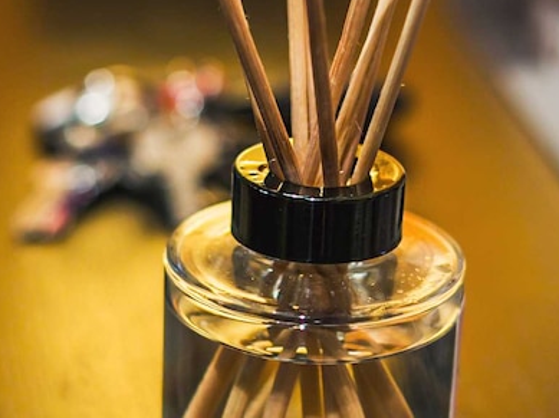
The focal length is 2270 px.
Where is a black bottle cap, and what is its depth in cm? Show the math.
Location: (316, 213)
Endpoints: (233, 209), (401, 217)
Span in pixels = √((401 − 233)² + (217 − 209)²) = 168 px
True span ≈ 3.1 cm
Distance from the camera = focal length × true span / span in pixels = 2270 × 3.1 / 168 = 41.9 cm
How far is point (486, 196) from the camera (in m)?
0.635
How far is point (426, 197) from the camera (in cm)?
63.4
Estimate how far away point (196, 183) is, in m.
0.629
